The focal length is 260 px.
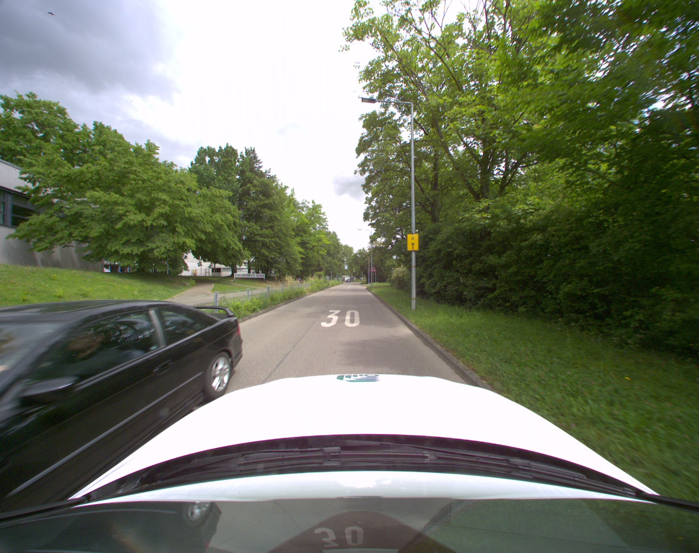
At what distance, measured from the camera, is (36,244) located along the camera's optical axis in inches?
777

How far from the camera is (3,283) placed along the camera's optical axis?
10558 millimetres

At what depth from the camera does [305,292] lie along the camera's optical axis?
21.4 meters

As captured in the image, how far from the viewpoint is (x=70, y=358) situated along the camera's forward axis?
102 inches

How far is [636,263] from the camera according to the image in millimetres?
4327

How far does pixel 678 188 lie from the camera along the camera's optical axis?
405 centimetres

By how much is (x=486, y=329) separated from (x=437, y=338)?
113 cm

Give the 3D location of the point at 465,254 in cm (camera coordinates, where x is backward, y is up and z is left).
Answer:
(-936, 72, -397)

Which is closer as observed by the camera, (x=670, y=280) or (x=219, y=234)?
(x=670, y=280)

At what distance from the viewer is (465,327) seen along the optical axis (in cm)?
591

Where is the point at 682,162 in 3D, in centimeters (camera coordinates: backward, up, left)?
(-297, 126, -373)

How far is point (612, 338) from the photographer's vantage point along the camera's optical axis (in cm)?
453

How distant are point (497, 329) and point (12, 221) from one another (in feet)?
105

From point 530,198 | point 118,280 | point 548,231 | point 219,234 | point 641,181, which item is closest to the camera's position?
point 641,181

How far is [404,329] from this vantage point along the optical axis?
7.50 m

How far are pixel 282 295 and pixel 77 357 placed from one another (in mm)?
12237

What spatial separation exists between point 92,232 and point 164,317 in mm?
21297

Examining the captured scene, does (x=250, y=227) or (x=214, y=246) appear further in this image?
(x=250, y=227)

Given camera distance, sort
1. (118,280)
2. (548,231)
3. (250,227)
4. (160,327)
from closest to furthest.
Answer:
(160,327) → (548,231) → (118,280) → (250,227)

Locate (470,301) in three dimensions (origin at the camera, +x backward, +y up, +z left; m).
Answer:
(-9.65, -0.97, -4.28)

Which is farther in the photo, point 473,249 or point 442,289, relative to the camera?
point 442,289

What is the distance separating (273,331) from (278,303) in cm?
643

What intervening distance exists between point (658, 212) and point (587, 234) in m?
1.62
